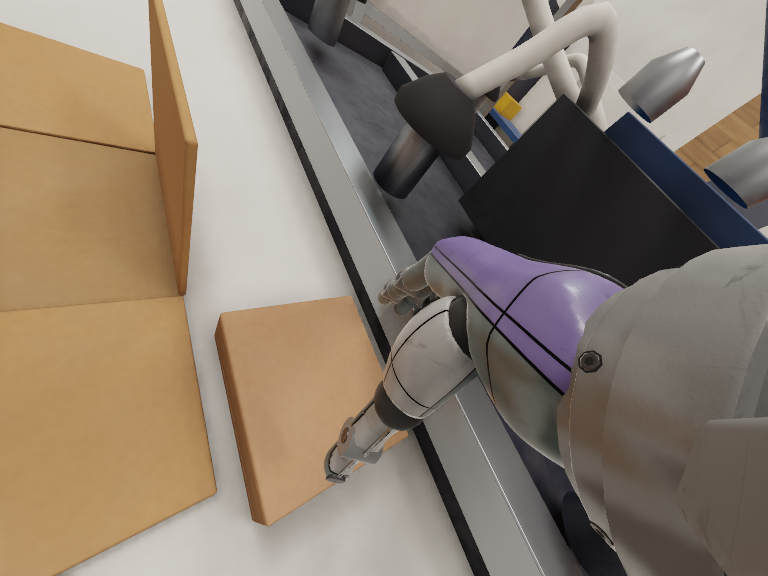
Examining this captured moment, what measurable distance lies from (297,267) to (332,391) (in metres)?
0.14

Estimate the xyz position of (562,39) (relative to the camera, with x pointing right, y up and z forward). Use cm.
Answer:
(18.0, 25.1, 27.4)

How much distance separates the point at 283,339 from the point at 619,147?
0.41 meters

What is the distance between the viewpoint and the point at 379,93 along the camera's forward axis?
2.141 feet

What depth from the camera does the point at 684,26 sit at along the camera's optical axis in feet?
8.20

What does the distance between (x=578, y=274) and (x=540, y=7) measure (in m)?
0.49

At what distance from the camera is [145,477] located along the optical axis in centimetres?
15.3

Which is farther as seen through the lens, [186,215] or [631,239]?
[631,239]

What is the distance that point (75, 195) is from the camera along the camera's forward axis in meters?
0.21

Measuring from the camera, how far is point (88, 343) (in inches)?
6.65

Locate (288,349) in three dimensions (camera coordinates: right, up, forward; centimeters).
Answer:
(-7.0, -4.5, 19.9)

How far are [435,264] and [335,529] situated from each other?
7.98 inches

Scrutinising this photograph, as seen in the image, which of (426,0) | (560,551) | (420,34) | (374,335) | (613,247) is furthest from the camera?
(420,34)

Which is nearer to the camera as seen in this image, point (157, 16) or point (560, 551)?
point (157, 16)

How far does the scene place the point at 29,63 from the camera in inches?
9.50

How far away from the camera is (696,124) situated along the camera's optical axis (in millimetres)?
2499

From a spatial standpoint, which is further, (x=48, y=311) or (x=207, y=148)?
(x=207, y=148)

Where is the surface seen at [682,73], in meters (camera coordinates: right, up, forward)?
(0.278, 0.200, 0.253)

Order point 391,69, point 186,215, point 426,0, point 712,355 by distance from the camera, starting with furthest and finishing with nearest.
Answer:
point 426,0
point 391,69
point 186,215
point 712,355

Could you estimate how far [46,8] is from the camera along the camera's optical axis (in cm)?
28.8

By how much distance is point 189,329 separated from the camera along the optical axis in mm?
207

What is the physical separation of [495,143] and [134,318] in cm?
106.6

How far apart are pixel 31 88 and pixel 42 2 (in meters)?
0.16
